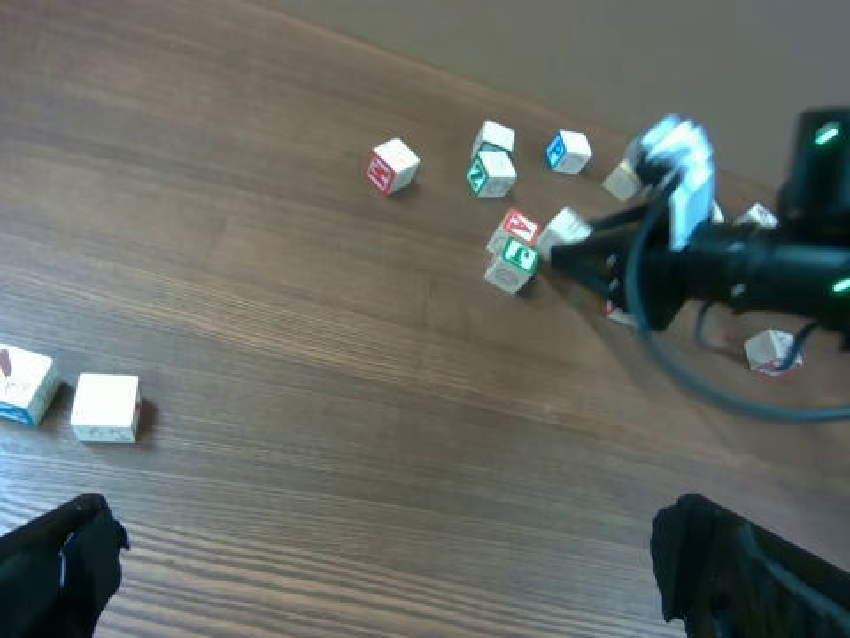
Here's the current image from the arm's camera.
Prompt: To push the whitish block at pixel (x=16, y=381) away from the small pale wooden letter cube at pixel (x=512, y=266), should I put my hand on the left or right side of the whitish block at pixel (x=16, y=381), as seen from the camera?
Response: right

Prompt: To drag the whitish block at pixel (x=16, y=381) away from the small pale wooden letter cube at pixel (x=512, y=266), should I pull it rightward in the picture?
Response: no

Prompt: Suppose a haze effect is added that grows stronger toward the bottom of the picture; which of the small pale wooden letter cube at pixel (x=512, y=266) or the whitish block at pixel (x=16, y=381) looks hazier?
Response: the whitish block

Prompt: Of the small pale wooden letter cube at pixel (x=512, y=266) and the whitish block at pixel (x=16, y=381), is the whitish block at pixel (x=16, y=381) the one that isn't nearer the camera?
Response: no

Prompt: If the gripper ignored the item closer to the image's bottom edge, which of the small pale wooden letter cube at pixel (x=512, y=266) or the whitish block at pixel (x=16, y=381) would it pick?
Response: the small pale wooden letter cube

